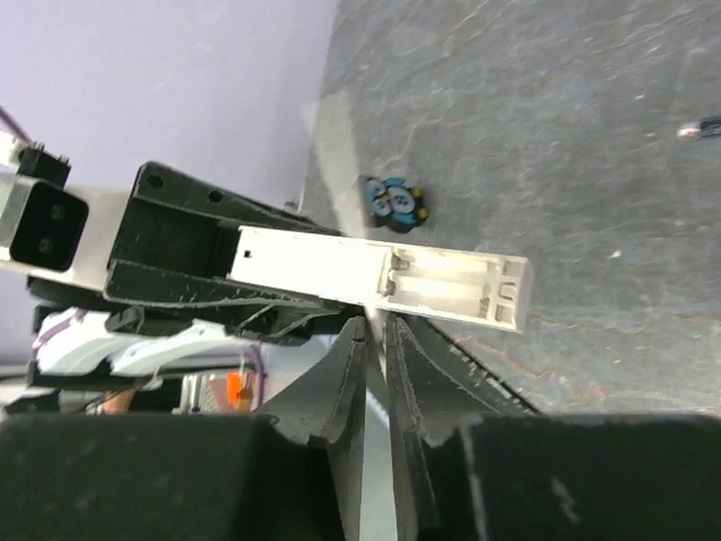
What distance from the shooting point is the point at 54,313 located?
53.9cm

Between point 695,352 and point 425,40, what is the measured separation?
38.6cm

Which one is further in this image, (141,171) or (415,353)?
(141,171)

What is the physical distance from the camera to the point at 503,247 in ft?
1.26

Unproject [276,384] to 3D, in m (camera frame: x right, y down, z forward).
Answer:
(-0.140, 0.192, 0.823)

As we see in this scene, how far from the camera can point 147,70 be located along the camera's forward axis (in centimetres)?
66.2

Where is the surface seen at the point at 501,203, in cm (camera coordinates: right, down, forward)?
(11.4, -5.4, 38.7)

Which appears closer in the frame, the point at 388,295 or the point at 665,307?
the point at 388,295

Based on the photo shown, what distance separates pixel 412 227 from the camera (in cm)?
46.7

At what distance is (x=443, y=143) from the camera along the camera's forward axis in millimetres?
458

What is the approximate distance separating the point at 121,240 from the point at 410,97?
347 millimetres

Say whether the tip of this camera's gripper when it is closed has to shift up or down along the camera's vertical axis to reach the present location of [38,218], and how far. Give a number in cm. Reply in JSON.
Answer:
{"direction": "up", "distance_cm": 4.3}

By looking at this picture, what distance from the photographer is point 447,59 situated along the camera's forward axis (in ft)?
1.50

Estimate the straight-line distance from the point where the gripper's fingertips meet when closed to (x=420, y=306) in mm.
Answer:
60

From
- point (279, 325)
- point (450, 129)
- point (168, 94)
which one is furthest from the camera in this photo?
point (168, 94)

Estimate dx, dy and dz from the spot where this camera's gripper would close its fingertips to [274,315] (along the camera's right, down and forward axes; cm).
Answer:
(-5.4, 0.8, 13.3)

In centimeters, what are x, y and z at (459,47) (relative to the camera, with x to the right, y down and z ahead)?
(9.1, -20.5, 44.4)

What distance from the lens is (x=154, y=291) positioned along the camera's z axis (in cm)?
25.8

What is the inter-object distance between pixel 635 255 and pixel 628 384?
7.9 centimetres

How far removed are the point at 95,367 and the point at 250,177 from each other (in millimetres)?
358

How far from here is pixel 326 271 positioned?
228 millimetres

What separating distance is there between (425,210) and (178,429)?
1.486 ft

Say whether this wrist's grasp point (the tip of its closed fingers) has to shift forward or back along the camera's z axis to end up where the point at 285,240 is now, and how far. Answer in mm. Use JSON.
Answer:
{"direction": "forward", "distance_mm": 93}

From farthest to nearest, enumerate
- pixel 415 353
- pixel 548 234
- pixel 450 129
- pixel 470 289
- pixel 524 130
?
pixel 450 129, pixel 524 130, pixel 548 234, pixel 470 289, pixel 415 353

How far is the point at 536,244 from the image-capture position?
35.4 cm
